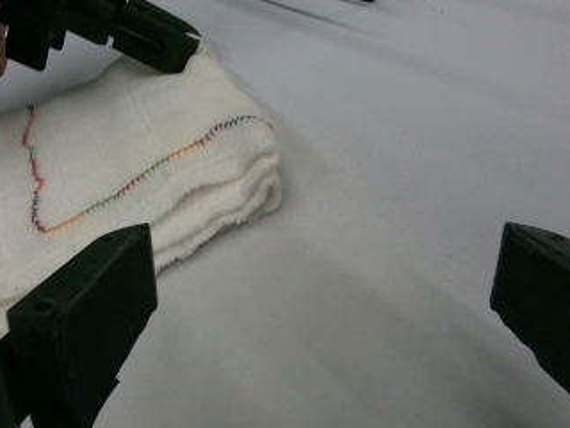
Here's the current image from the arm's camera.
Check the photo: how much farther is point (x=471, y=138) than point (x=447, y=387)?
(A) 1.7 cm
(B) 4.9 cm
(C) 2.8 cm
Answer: (B) 4.9 cm
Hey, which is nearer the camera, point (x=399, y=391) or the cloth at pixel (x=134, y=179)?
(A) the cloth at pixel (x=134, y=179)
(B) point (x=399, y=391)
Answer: (B) point (x=399, y=391)
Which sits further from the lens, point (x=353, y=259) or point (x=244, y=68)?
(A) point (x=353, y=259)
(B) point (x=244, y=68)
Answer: (B) point (x=244, y=68)
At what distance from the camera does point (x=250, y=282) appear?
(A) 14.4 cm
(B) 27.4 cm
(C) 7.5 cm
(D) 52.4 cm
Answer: (A) 14.4 cm
